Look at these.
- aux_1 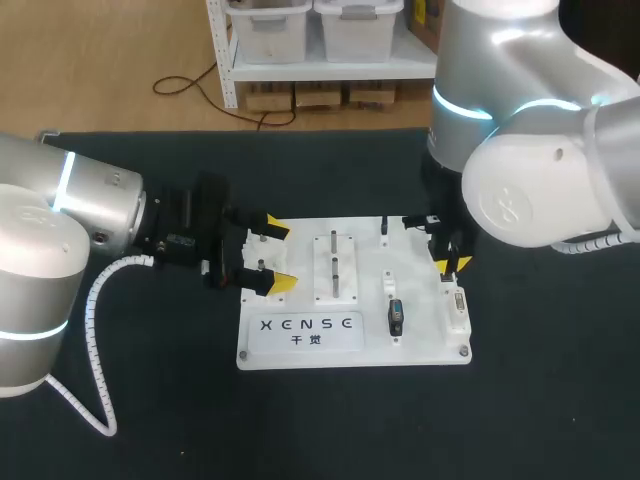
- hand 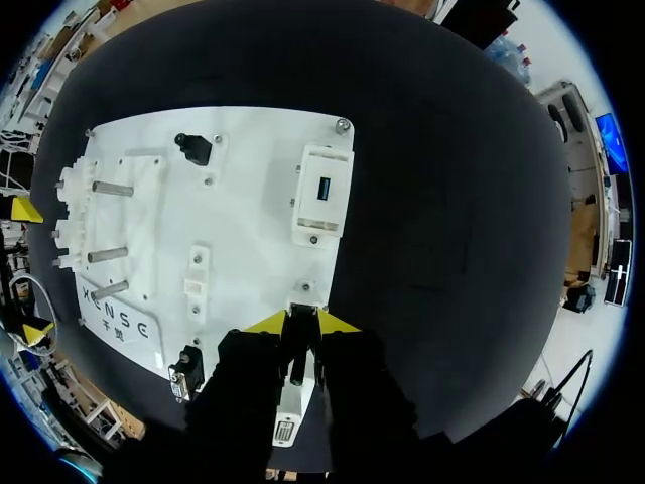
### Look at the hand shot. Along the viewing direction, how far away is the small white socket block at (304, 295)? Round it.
Approximately 13 cm

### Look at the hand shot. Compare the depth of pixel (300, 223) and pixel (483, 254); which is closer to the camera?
Pixel (300, 223)

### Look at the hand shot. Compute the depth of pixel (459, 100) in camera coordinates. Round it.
Approximately 13 cm

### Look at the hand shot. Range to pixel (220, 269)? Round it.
Approximately 14 cm

